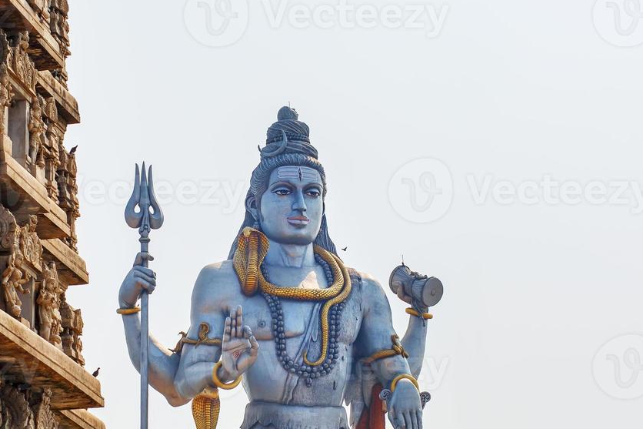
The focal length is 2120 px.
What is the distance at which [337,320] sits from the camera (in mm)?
64781

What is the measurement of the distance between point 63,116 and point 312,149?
42.4 m

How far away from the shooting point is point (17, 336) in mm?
21072

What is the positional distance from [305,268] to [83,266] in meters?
40.0

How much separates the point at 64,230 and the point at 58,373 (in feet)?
8.82

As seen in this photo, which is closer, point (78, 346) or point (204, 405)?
point (78, 346)

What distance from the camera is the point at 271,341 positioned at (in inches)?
2546

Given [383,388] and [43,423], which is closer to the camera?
[43,423]

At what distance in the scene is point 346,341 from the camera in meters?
65.0

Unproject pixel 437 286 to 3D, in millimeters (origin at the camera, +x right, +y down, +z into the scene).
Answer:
(3662, 2288, 67360)

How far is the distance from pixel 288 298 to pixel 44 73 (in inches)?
1562

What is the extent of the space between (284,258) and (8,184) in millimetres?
43344

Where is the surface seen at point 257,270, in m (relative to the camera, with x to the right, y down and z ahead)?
(-1.96, 1.71, 64.85)

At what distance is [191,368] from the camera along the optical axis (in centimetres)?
6423

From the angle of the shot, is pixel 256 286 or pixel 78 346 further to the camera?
pixel 256 286

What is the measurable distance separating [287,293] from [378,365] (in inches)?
149

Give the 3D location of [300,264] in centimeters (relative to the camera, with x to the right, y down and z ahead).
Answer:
(-66, 155, 6594)

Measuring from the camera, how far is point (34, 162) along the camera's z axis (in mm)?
23912

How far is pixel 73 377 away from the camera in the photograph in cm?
2278

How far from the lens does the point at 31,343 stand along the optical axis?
70.3 feet

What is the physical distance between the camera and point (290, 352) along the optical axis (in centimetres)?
6456
